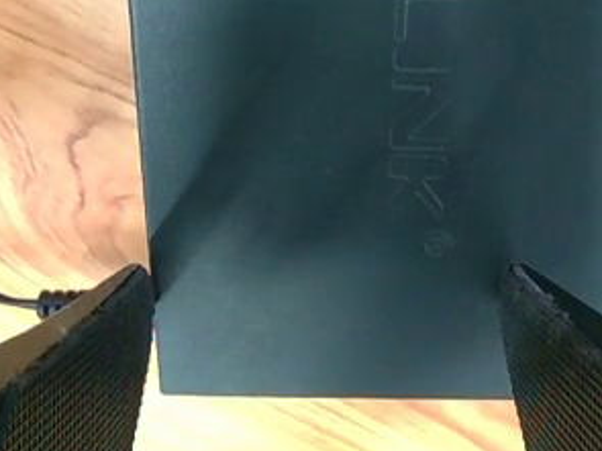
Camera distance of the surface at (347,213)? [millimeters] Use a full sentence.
The camera is separated from the surface at (347,213) by 142 millimeters.
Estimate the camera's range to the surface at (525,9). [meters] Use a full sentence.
The camera sees the surface at (525,9) at a depth of 0.125 meters.
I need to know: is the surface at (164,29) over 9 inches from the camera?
No.
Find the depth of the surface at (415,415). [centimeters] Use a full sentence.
The surface at (415,415) has a depth from the camera of 19.7 centimeters.
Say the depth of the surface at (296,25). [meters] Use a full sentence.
The depth of the surface at (296,25) is 0.127 meters.
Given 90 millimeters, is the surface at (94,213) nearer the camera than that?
No.
